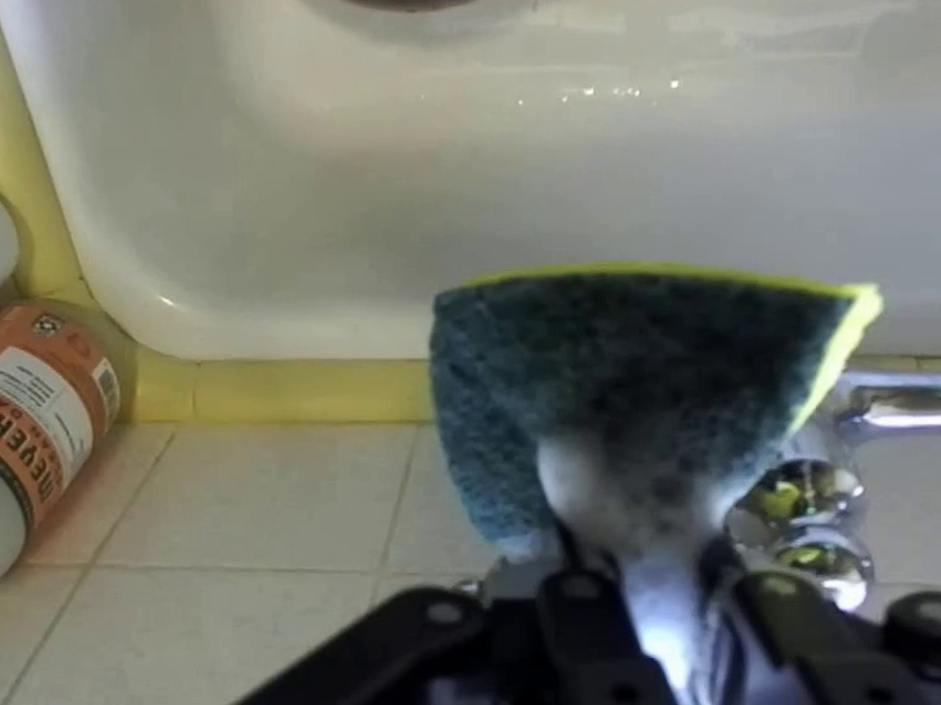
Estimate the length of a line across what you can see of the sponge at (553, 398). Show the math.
Physical size ≈ 5.4 cm
Edges: (431, 343), (749, 487)
Size in pixels = √((749 − 431)² + (487 − 343)²) = 349 px
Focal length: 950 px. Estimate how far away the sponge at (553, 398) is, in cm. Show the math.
Depth = focal length × physical size ÷ size in pixels = 950 × 5.4 ÷ 349 = 14.7 cm
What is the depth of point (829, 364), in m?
0.140
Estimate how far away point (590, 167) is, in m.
0.474
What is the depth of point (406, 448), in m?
0.398
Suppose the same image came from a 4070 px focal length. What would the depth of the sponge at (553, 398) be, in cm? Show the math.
Depth = focal length × physical size ÷ size in pixels = 4070 × 5.4 ÷ 349 = 63.0 cm
